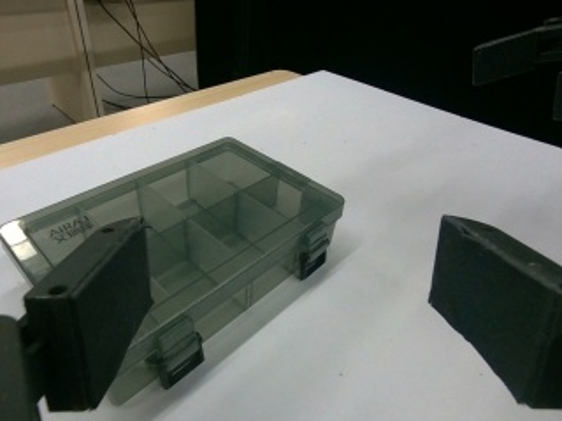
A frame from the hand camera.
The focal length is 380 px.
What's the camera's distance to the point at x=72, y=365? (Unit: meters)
0.058m
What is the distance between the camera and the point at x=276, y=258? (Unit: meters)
0.245m
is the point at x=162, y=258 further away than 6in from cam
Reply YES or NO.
YES
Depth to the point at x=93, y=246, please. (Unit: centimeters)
7.3cm
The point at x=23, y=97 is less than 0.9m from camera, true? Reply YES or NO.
NO
